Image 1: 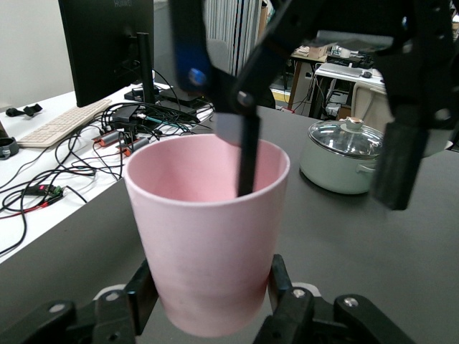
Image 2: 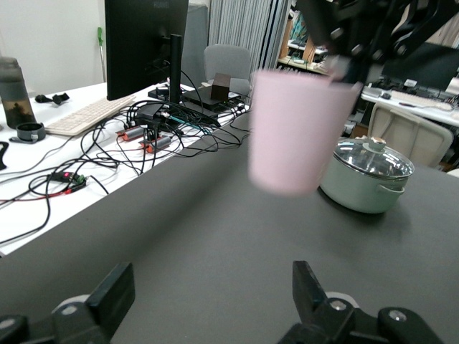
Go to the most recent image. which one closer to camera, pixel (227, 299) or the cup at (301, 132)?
the cup at (301, 132)
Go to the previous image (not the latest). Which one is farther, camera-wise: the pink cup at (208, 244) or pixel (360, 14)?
Pixel (360, 14) is further away.
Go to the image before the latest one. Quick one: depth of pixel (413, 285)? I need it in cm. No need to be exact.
Roughly 57 centimetres from the viewpoint.
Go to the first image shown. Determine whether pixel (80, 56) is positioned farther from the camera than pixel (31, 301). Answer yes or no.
Yes.
